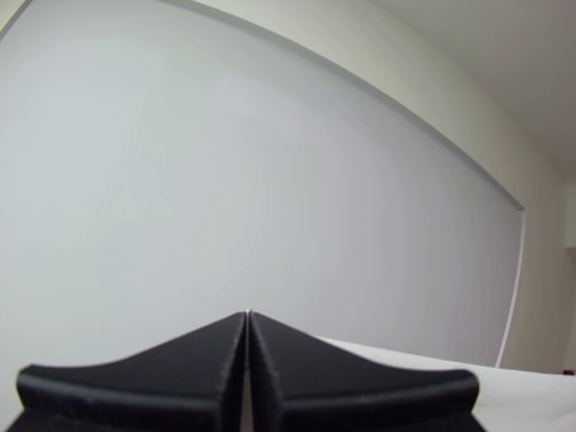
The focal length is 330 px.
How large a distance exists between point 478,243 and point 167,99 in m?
0.96

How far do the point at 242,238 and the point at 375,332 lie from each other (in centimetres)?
39.9

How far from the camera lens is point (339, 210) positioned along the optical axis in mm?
743

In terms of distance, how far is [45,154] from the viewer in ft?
1.73

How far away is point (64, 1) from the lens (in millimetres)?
558

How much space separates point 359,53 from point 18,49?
34.55 inches

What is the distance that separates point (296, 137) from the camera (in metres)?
0.72

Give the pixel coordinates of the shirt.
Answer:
[539, 406]

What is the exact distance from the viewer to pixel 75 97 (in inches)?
22.02

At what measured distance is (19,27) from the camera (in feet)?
1.67

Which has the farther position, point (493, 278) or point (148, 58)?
point (493, 278)

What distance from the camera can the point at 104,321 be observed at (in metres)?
0.54

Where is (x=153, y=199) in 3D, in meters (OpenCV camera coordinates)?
(-0.256, -0.034, 0.599)

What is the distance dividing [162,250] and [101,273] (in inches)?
5.08

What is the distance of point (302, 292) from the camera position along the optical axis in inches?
27.26

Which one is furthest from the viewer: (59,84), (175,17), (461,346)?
(461,346)

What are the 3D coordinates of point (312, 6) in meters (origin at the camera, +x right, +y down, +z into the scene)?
(0.085, -0.587, 0.794)

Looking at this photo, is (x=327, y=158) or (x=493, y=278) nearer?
(x=327, y=158)
